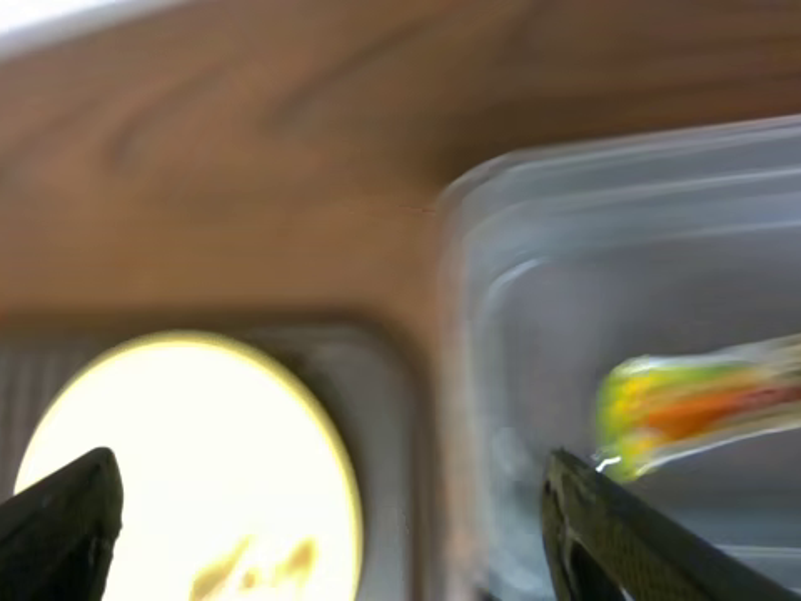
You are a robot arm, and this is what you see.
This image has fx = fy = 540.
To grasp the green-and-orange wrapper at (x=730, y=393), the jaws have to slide right.
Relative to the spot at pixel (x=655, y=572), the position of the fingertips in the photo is higher.
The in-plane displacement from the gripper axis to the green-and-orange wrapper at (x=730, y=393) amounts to 16.5 centimeters to the right and 5.5 centimeters down.
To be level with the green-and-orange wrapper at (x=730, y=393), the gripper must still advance 11.2 centimeters.
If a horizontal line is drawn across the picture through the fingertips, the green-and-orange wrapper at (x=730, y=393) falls above it.
